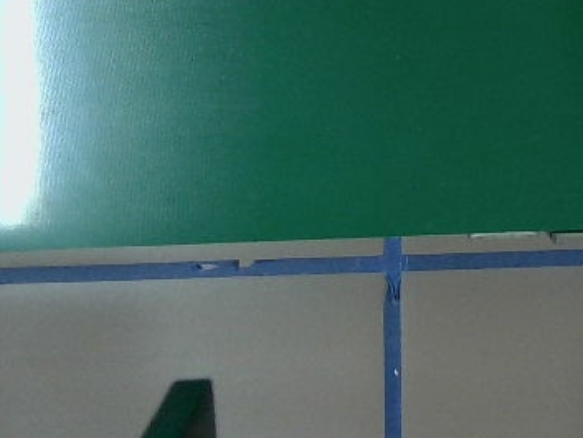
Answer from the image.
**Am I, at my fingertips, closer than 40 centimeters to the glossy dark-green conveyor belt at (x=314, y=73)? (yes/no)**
Yes.

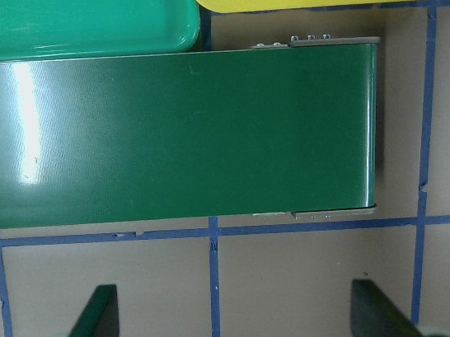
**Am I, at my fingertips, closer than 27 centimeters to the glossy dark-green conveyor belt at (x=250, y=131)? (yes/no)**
Yes.

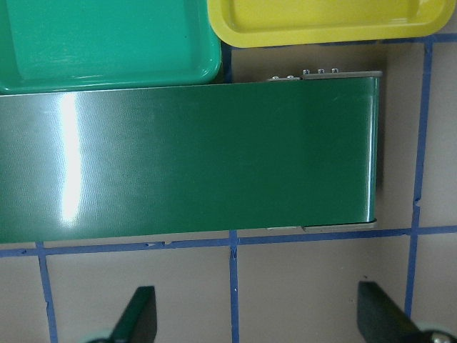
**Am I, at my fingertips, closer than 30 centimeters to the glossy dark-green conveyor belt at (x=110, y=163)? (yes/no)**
Yes.

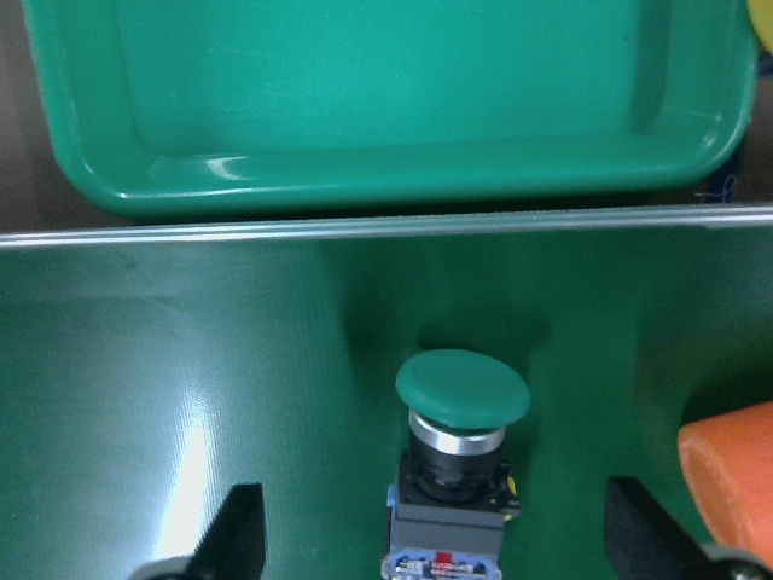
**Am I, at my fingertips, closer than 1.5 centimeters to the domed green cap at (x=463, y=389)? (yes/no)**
No.

